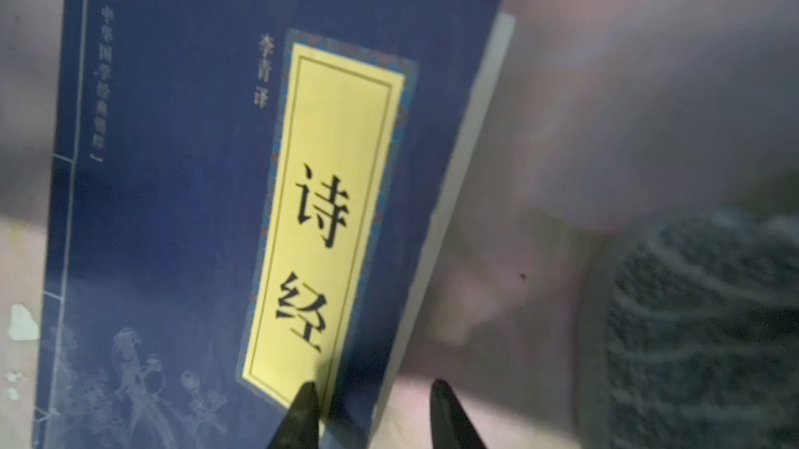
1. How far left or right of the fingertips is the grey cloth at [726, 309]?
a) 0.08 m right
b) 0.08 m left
a
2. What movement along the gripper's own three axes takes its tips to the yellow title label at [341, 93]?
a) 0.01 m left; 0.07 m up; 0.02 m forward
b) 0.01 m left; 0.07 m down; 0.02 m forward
a
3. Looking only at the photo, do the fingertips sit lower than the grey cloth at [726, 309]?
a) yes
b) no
a
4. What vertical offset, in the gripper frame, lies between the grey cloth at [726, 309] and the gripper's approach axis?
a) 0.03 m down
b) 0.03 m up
b
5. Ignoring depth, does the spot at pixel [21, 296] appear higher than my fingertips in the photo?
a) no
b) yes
b
